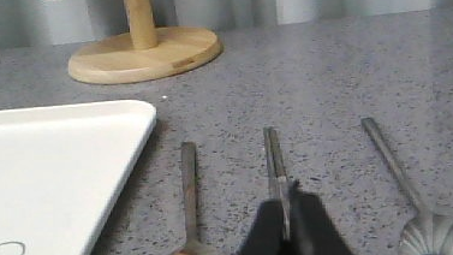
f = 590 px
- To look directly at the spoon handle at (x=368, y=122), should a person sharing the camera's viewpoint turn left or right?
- Right.
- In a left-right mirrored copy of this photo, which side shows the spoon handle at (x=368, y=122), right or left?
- Left.
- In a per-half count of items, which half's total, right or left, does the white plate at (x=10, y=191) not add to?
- Right.
